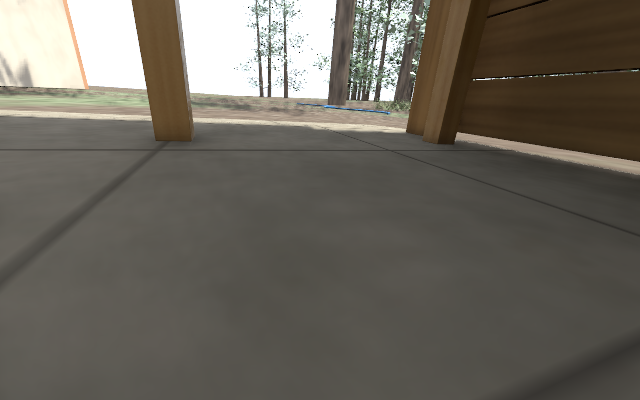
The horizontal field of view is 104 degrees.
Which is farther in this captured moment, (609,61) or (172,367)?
(609,61)

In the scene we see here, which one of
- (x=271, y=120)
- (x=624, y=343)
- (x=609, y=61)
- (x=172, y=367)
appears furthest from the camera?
(x=271, y=120)

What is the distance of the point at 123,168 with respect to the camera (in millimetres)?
272

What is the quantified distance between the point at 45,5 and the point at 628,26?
20.794ft

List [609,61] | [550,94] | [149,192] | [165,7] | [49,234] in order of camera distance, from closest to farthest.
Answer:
[49,234], [149,192], [165,7], [609,61], [550,94]

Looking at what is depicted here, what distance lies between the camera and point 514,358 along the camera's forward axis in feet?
0.298

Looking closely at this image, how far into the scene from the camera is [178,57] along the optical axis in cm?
39.5

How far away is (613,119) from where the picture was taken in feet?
1.514

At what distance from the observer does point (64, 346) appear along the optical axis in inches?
3.31

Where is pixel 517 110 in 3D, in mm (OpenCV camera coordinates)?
(483, -219, 612)

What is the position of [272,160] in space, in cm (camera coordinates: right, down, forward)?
(-6.7, -5.6, 35.2)

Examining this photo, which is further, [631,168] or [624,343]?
[631,168]

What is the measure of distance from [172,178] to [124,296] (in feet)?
0.564

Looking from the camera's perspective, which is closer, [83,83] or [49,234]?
[49,234]

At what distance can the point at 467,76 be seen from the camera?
58.4 centimetres

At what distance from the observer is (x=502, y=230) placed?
0.190 meters

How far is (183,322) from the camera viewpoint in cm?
9.6

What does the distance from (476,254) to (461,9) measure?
0.625m

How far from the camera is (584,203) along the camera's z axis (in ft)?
0.867

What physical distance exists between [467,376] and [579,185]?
398mm

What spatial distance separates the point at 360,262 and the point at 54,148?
17.19 inches

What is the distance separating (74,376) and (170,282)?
0.043 metres

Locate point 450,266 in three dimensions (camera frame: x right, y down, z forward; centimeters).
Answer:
(7.4, 3.8, 14.2)
